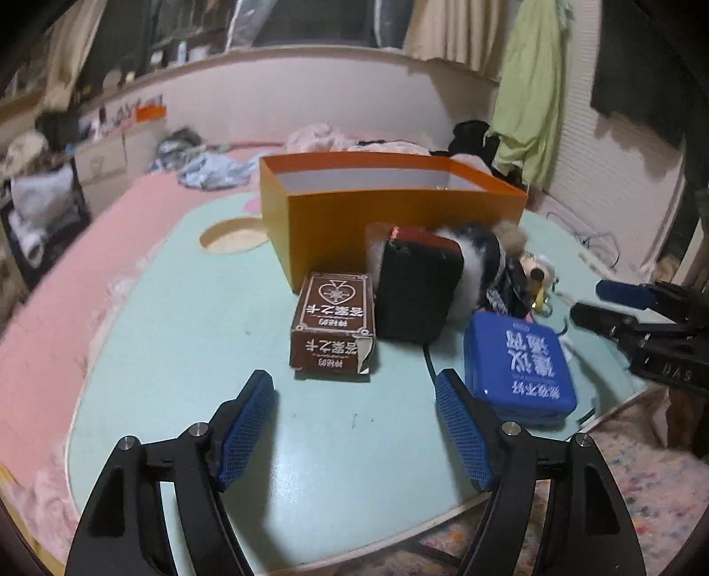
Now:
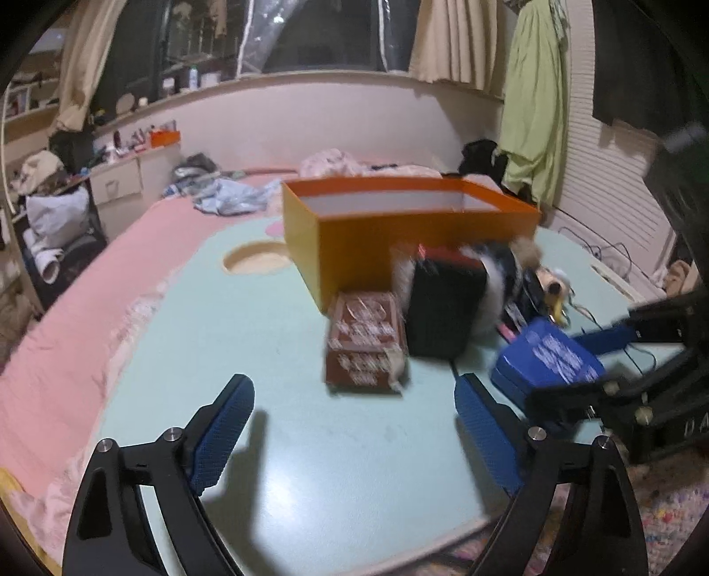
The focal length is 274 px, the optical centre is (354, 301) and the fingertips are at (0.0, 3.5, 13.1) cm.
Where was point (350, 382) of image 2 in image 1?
[316, 365]
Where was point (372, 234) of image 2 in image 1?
[349, 212]
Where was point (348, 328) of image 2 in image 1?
[316, 309]
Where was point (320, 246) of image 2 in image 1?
[290, 224]
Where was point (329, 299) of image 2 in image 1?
[301, 279]
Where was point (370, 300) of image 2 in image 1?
[342, 280]
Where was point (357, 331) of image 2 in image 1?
[325, 313]
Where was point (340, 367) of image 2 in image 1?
[305, 349]
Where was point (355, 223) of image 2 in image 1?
[331, 201]
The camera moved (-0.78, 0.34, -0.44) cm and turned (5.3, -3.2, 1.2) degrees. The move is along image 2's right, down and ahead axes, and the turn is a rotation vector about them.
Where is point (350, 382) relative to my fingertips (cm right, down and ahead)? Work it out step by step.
Match in image 1: (316, 365)
Lens distortion: small
Corrected for the turn = (316, 365) rotated by (-5.3, 3.2, -1.2) degrees = (332, 393)
Shift in x = 332 - 350 = -18 px
Pixels from centre = 332 - 354 = -22 px
Depth = (focal length * move right - pixels from centre * move ahead) / shift = (274 * (-0.78) - (-22) * (-0.44)) / (-18) = (-213.72 - 9.68) / (-18) = -223.4 / (-18) = 12.4 cm
Right of the camera = (x - centre x) * depth / focal length = (350 - 354) * 12.4 / 274 = -0.2 cm
Down from the camera = (y - centre y) * depth / focal length = (382 - 301) * 12.4 / 274 = 3.7 cm
From the fingertips = (right, down, depth) - fingertips = (-0.2, 3.7, 12.4) - (0.0, 3.5, 13.1) = (-0.2, 0.2, -0.7) cm
Between the fingers? yes
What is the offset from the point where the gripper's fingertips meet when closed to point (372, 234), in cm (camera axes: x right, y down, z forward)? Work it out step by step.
Match in image 1: (349, 212)
Lens distortion: small
Corrected for the turn = (349, 212) rotated by (-5.3, 3.2, -1.2) degrees = (363, 239)
Shift in x = 363 - 372 = -9 px, too small to triangulate
Depth by eye: about 16.3 cm
Right of the camera = (x - centre x) * depth / focal length = (372 - 354) * 16.3 / 274 = 1.1 cm
Down from the camera = (y - centre y) * depth / focal length = (234 - 301) * 16.3 / 274 = -4.0 cm
From the fingertips = (right, down, depth) - fingertips = (1.1, -4.0, 16.3) - (0.0, 3.5, 13.1) = (1.1, -7.5, 3.2) cm
Between the fingers? no
